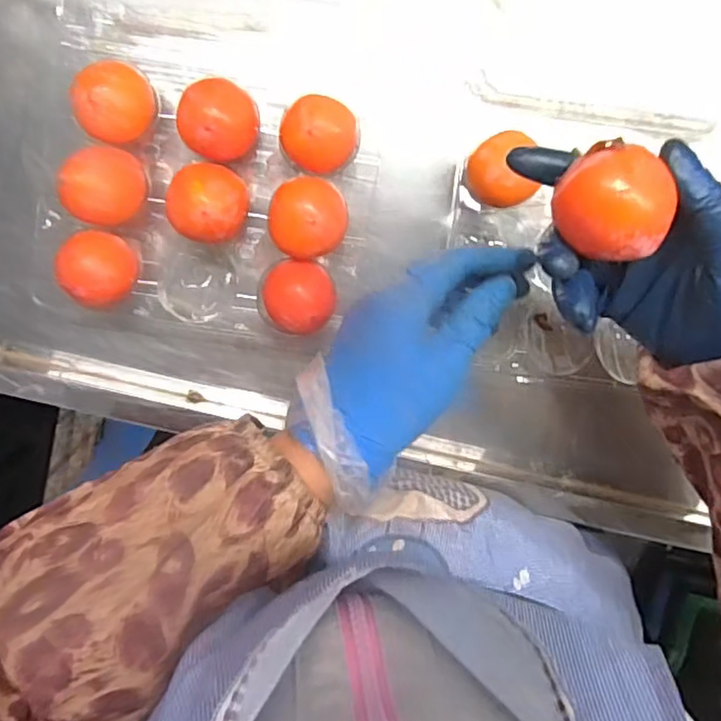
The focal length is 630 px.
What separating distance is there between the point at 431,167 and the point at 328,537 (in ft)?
0.760

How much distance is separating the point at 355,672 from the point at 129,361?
25.7cm

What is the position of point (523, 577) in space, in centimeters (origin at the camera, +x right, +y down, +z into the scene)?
(8.7, 11.1, 35.4)

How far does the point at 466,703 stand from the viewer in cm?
22.1

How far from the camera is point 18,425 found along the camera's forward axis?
1.954 ft

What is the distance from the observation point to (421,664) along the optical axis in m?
0.240

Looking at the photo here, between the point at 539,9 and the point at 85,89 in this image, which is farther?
the point at 539,9

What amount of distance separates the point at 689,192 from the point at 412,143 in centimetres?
19.1

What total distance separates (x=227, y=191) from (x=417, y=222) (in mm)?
127

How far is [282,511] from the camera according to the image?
27.4 centimetres

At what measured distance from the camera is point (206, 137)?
327 mm

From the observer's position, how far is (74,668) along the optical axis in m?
0.246

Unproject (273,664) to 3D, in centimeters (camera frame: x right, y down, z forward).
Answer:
(-2.8, 9.6, 21.7)

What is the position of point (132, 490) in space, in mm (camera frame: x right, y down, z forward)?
(-95, 52, 269)

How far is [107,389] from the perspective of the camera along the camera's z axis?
40.7cm

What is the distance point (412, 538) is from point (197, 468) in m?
0.127

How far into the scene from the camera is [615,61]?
1.251 ft

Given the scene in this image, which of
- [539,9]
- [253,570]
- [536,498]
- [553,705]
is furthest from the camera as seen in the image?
[536,498]

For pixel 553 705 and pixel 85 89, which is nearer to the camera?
pixel 553 705

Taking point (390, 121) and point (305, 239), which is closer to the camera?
point (305, 239)

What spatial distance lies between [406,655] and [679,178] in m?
0.208

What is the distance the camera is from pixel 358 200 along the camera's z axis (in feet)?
1.305

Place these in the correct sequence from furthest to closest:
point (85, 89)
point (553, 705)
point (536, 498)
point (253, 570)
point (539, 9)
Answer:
point (536, 498), point (539, 9), point (85, 89), point (253, 570), point (553, 705)
